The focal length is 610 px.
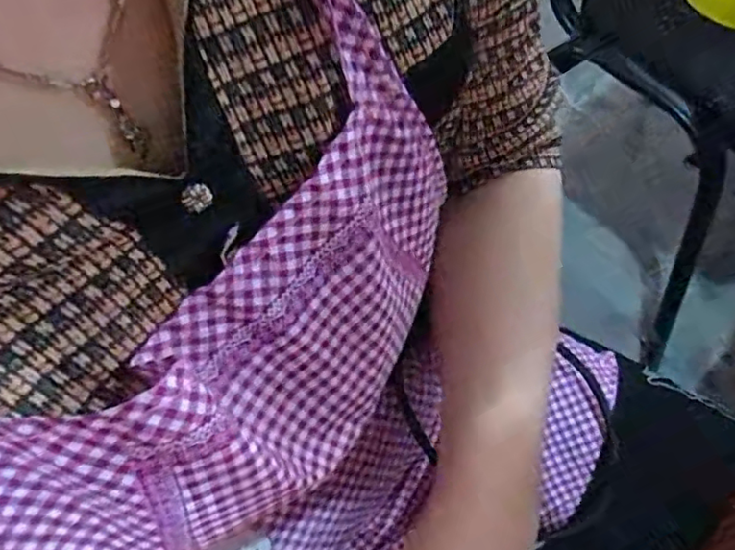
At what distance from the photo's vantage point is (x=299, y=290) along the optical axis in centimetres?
23.7

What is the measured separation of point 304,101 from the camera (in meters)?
0.206

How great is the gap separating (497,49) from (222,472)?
0.205 metres

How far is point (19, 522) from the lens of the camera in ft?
0.673

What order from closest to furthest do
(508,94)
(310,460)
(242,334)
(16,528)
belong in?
(16,528)
(242,334)
(310,460)
(508,94)

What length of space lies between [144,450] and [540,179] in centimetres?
22.7

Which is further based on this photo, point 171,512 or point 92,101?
point 171,512

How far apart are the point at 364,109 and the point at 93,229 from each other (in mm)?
94

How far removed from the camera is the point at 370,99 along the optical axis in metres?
0.216

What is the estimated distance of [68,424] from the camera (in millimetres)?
182

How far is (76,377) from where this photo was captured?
20.9cm

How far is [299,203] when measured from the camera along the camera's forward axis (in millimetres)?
218

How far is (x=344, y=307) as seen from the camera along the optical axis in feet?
0.818

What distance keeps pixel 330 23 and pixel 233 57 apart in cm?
3.1

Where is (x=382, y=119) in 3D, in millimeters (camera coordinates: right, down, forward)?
(7, -57, 223)

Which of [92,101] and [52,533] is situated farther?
[52,533]

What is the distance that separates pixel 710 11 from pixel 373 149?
2.012 ft

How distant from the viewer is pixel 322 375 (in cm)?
25.8

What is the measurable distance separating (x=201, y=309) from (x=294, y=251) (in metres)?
0.038

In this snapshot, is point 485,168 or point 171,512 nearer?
point 171,512

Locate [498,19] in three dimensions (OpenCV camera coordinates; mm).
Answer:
(58, -112, 261)

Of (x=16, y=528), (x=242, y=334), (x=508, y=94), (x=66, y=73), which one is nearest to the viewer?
(x=66, y=73)

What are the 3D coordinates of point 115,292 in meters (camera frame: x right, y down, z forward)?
(-0.078, 0.005, 0.208)
